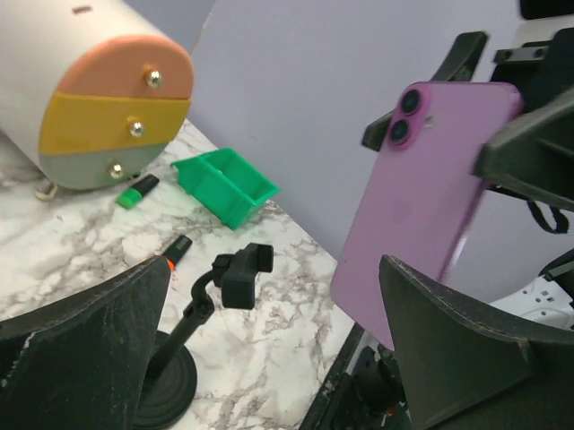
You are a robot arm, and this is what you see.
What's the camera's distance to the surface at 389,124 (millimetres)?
approx. 214 millimetres
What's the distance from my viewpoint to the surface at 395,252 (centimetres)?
approx. 19.6 centimetres
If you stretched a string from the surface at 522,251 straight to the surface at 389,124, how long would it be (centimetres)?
approx. 64.6 centimetres
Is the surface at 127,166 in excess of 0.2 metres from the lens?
yes
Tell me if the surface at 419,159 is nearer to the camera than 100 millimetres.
no
